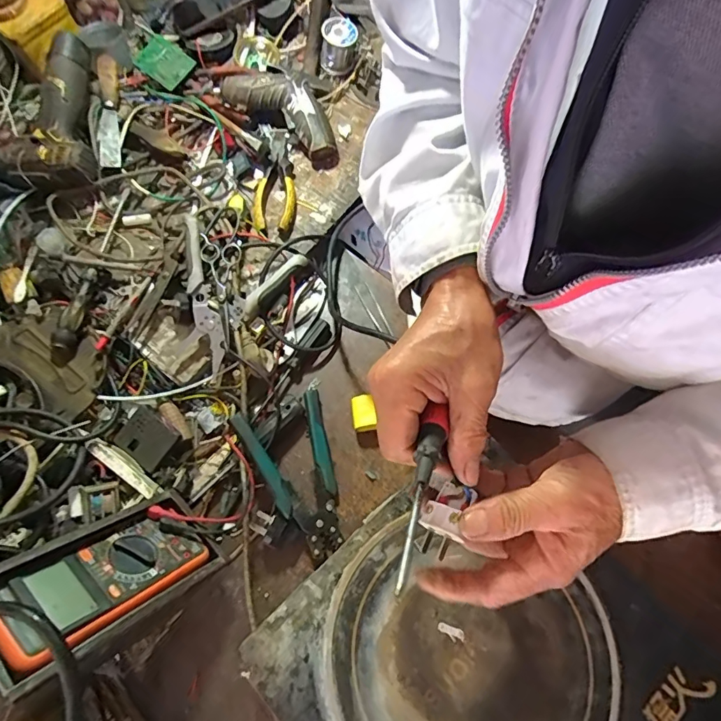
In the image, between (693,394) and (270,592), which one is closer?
(693,394)

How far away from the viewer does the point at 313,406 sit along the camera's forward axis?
1.835 ft

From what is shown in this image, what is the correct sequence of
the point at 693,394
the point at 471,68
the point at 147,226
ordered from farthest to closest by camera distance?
the point at 147,226
the point at 693,394
the point at 471,68

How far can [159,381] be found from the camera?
1.896 ft

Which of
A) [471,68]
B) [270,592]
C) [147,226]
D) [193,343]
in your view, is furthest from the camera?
[147,226]

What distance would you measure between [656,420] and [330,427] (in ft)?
1.154

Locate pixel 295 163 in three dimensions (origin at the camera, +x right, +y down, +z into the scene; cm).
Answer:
(-9.1, -27.8, 66.7)

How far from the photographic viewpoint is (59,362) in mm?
553

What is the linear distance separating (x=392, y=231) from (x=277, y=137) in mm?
393

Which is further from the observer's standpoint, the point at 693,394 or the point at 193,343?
the point at 193,343

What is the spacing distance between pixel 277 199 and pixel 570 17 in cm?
51.7

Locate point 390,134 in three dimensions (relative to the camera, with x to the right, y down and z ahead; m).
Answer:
(0.025, -0.187, 0.391)

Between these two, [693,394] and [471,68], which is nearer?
[471,68]

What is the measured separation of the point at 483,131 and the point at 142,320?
1.484 ft

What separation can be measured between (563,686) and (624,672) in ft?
0.181

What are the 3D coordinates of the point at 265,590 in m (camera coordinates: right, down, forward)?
(-0.101, 0.244, 0.502)

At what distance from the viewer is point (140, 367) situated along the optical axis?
0.576 meters

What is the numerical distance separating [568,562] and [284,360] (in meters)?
0.401

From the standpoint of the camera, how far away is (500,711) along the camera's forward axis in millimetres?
398

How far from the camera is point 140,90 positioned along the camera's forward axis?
0.677 m

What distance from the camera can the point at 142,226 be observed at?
0.633 metres

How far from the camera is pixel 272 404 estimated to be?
1.880ft

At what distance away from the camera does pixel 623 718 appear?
39.2 cm
